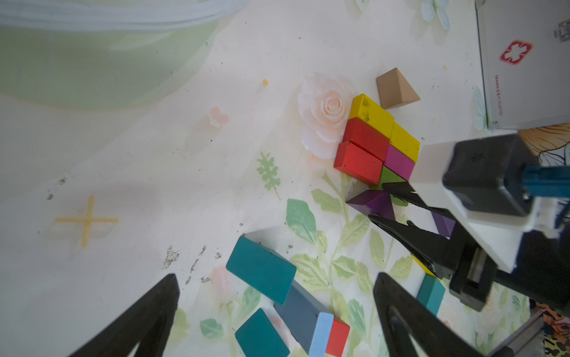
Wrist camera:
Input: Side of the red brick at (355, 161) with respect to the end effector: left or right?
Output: right
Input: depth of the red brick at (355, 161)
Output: 22.9 cm
